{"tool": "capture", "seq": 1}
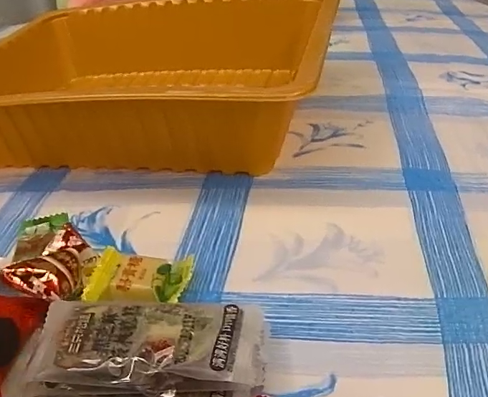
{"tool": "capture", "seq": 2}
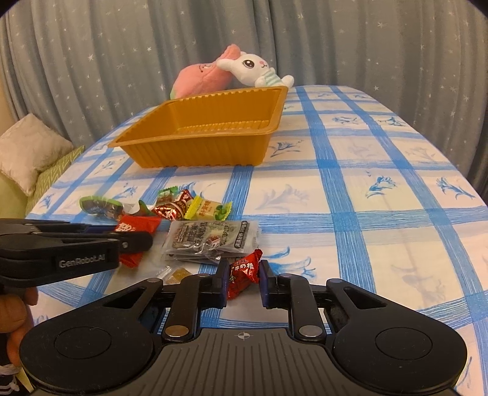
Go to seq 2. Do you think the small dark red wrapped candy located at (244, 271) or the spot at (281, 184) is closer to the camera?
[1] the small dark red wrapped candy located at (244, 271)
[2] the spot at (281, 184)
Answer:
1
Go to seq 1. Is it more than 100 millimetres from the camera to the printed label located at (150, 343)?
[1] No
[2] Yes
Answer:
2
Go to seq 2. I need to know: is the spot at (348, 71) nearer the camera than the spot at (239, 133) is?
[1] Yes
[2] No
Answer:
2
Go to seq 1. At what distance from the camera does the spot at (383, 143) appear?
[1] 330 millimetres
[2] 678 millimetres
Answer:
1
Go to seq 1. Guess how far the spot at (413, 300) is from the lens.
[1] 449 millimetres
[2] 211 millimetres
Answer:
2
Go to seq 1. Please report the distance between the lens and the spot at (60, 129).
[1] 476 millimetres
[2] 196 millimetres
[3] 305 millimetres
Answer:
3
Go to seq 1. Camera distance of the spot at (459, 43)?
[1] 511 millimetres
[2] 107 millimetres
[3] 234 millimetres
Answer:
1
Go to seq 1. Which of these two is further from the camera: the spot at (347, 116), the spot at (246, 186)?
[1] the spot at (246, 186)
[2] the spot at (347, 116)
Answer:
2
